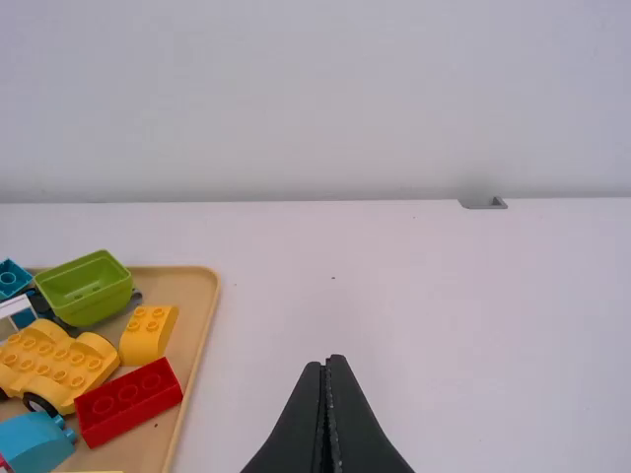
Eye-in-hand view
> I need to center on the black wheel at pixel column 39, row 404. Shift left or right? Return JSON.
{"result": "left"}
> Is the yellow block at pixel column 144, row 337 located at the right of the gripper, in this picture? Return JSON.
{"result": false}
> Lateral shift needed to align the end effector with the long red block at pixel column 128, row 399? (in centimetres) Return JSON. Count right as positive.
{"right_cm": -13.7}
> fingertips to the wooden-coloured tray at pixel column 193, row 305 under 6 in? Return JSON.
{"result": false}
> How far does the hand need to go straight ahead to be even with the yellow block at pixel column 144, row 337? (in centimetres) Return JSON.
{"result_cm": 18.0}
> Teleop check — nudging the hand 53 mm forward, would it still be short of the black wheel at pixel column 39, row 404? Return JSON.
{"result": true}
